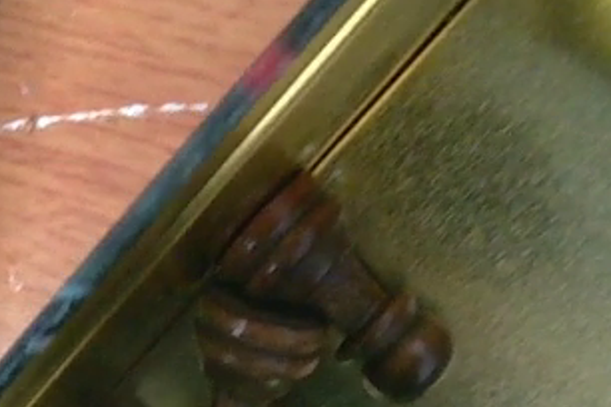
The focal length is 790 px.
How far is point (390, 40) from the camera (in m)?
0.077
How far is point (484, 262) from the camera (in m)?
0.096
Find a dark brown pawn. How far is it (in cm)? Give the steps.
Location: (296, 258)
Opposite edges: (255, 215), (427, 388)
Span in pixels = √((427 − 255)² + (388 − 215)²) = 244 px
Actual span ≈ 2.8 cm
Depth = focal length × actual span ÷ span in pixels = 790 × 2.8 ÷ 244 = 9.1 cm
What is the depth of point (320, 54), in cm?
5.7
